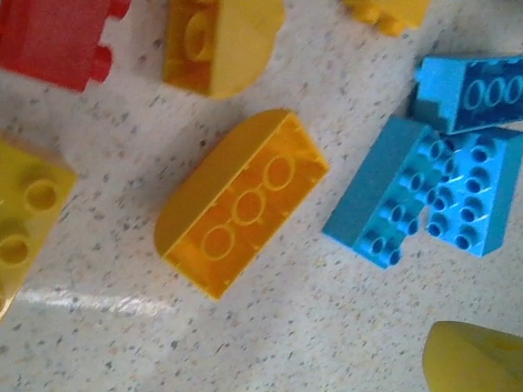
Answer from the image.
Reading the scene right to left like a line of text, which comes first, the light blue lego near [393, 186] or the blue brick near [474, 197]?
the blue brick
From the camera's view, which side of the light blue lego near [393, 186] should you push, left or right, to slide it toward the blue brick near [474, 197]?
left
